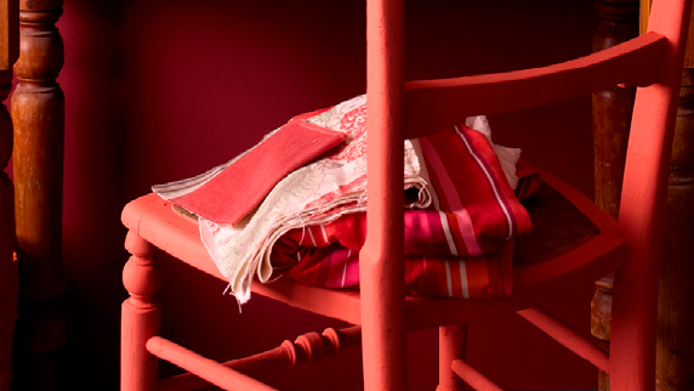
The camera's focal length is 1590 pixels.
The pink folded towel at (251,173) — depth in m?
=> 1.69 meters.
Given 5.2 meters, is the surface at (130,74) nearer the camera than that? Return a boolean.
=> True
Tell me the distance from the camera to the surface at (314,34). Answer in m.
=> 2.44 meters.
